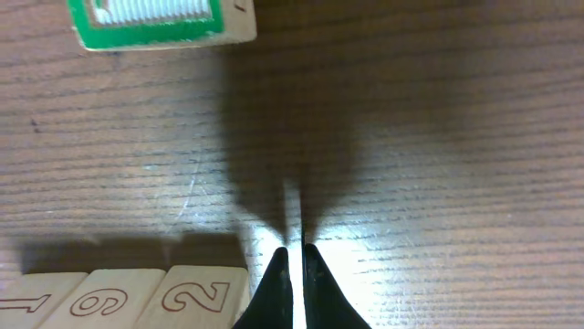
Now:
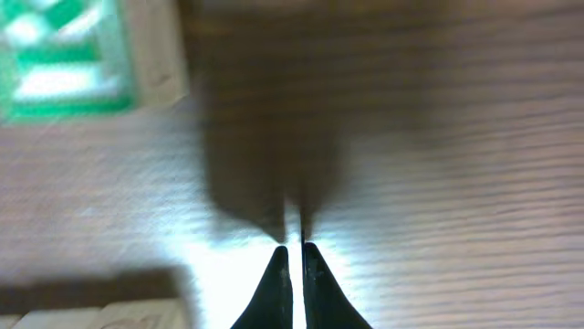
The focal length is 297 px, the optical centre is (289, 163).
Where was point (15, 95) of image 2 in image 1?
[91, 19]
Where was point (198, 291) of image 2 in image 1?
[258, 257]
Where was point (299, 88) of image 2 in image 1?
[384, 25]
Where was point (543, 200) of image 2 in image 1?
out of view
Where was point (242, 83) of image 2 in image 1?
[318, 21]
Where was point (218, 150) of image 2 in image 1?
[288, 100]
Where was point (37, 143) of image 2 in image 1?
[100, 94]
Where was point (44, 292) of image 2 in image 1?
[108, 251]
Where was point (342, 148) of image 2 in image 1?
[428, 97]
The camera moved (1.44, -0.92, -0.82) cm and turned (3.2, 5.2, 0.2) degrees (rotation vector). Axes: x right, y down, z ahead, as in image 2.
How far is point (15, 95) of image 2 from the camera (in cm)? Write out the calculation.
Same point in image 1: (91, 19)
Lens distortion: small
Without the rotation = (91, 19) rotated by (-3.2, -5.2, -0.2) degrees = (55, 31)
Parallax in y = 31 - 95 = -64 px
Pixels from centre = 31 - 163 = -132 px
Depth = (focal length · move down - pixels from centre · move ahead) / parallax = (297 · (-0.92) - (-132) · (-0.82)) / (-64) = (-273.24 - 108.24) / (-64) = -381.48 / (-64) = 6.0 cm
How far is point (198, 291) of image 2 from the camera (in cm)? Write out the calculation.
Same point in image 1: (258, 257)
Lens distortion: small
Without the rotation = (258, 257) rotated by (-3.2, -5.2, -0.2) degrees = (230, 277)
Parallax in x = 230 - 198 = 32 px
Pixels from centre = 230 - 289 = -59 px
Depth = (focal length · move right - pixels from centre · move ahead) / parallax = (297 · 1.44 - (-59) · (-0.82)) / 32 = (427.68 - 48.38) / 32 = 379.3 / 32 = 11.9 cm
